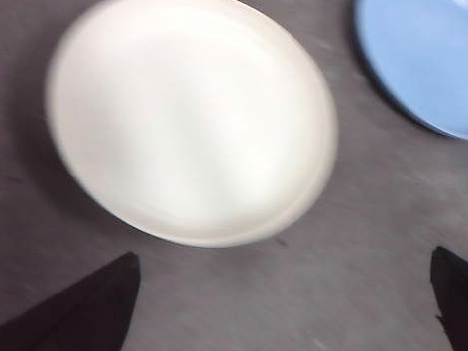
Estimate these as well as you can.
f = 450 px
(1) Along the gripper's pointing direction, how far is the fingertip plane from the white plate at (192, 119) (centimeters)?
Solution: 22.9 cm
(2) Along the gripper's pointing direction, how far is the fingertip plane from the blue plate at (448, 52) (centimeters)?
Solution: 37.0 cm
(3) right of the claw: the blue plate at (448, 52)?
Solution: Yep
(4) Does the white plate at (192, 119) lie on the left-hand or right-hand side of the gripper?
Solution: Left
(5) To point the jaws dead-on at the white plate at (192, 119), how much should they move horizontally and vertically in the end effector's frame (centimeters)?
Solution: Left 7.4 cm and down 2.5 cm
